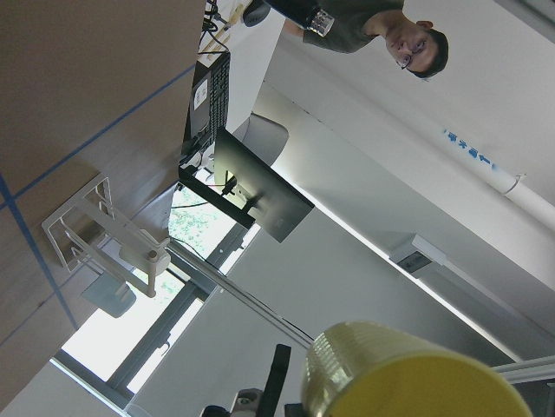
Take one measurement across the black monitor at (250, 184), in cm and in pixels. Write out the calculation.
Real size ~ 31.2 cm
Edge pixels: (214, 154), (297, 224)
Size in pixels = sqrt((297 - 214)**2 + (224 - 154)**2) = 109 px
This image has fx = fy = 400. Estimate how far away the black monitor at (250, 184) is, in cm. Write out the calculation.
Depth = focal length * real size / size in pixels = 400 * 31.2 / 109 = 114.5 cm
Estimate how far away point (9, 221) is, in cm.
55.7
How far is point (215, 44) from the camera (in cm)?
103.2
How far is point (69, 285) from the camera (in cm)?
90.8
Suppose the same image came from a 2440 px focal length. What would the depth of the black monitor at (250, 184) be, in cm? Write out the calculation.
Depth = focal length * real size / size in pixels = 2440 * 31.2 / 109 = 698.4 cm
